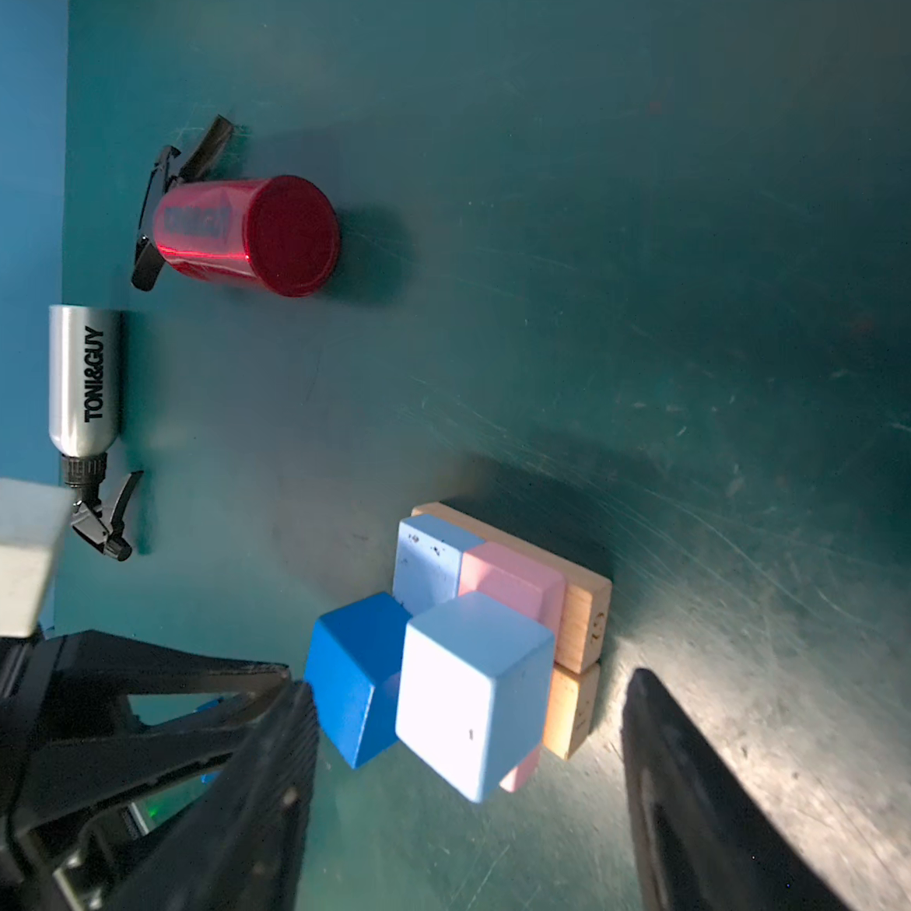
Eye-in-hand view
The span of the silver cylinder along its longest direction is 11.1 cm.
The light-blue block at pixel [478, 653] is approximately 4.0 cm in width.
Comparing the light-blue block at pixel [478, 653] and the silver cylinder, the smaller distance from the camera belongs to the light-blue block.
